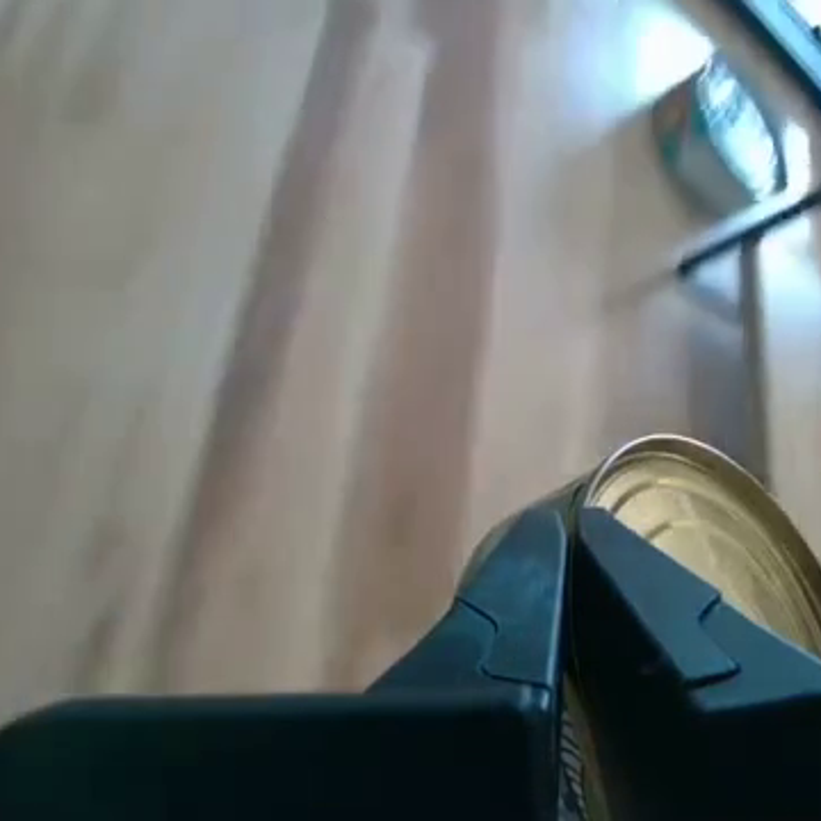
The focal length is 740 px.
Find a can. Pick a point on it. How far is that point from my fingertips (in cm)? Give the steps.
Where the fingertips would meet: pixel (577, 540), depth ≈ 10.9 cm
Can: pixel (721, 151), depth ≈ 38.2 cm
Forward = object depth - fingertip depth = 38.2 - 10.9 = 27.3 cm
Right of the fingertips ≈ 10.1 cm
Down from the fingertips ≈ -15.4 cm
Distance = √(forward² + right² + down²) = √(27.3² + 10.1² + (-15.4)²) = 32.9 cm
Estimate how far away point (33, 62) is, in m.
0.192
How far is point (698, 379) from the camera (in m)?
0.366
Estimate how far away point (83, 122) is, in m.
0.197
